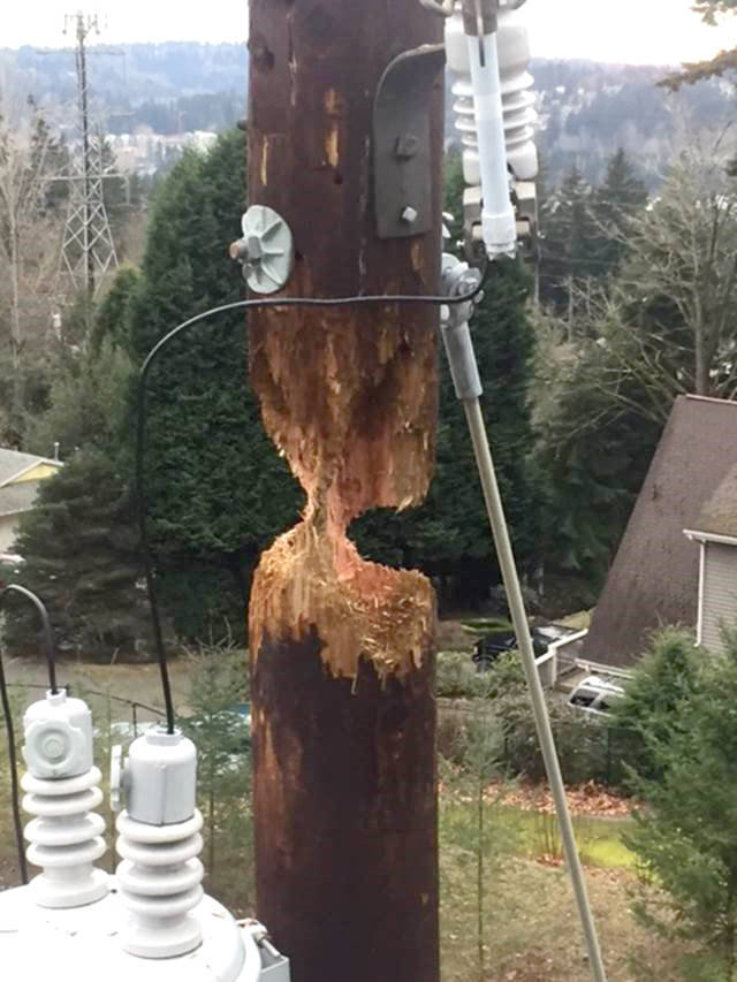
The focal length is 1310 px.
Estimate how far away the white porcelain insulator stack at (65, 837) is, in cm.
173.9
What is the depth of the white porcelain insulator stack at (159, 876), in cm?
165.4
